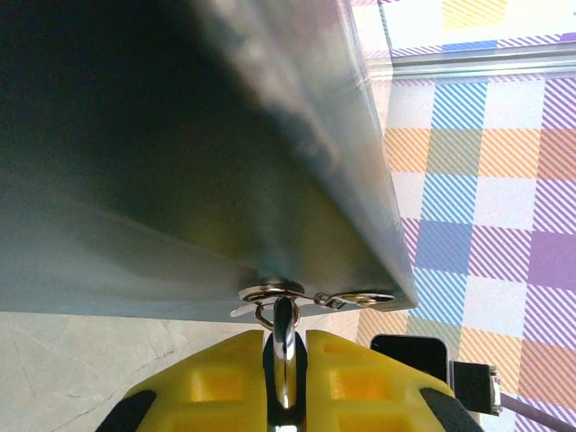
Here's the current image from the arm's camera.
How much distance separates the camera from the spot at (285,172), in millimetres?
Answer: 50 mm
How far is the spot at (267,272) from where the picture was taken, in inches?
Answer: 3.6 in
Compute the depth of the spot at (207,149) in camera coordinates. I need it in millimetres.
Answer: 44 mm
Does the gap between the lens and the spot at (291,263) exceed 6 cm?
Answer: yes
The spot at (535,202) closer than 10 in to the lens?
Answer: no
